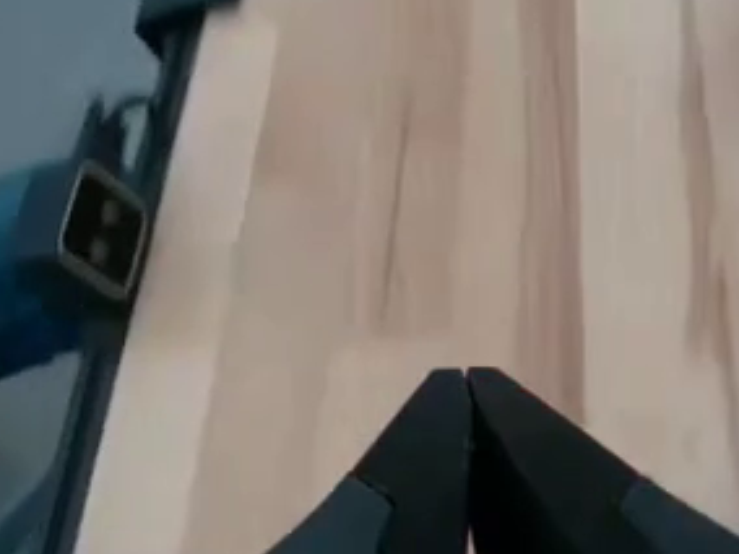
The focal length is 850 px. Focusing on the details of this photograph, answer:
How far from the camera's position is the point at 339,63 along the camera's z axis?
0.375 metres

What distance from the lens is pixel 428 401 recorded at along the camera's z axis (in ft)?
0.307

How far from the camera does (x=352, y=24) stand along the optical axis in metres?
0.385

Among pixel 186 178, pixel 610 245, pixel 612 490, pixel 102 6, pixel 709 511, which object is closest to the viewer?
pixel 612 490

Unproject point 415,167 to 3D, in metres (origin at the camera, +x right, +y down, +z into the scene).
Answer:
(0.018, -0.044, 0.335)

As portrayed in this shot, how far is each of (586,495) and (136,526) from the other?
10.25 inches

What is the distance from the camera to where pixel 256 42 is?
39.9 centimetres

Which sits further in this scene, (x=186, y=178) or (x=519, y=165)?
(x=186, y=178)

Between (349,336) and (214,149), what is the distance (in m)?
0.120

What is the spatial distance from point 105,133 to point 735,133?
0.249m

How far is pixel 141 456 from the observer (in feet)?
1.028

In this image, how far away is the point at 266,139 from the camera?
0.368 meters

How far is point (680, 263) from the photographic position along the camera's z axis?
0.282 m

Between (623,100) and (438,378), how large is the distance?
249 millimetres

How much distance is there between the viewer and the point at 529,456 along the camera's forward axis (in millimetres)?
79

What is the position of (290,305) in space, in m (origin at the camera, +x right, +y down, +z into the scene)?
(-0.030, 0.011, 0.324)

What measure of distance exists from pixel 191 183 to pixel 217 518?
14.8cm

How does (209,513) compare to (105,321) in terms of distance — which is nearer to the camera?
(209,513)

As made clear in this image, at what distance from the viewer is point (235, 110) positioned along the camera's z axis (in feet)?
1.255

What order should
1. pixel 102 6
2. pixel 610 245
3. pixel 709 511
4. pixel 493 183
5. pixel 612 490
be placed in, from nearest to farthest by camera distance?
pixel 612 490, pixel 709 511, pixel 610 245, pixel 493 183, pixel 102 6

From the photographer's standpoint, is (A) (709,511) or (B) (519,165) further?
(B) (519,165)

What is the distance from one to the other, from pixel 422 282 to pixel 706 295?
9.8cm

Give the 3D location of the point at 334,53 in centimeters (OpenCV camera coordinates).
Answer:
(-1.6, -10.1, 38.0)
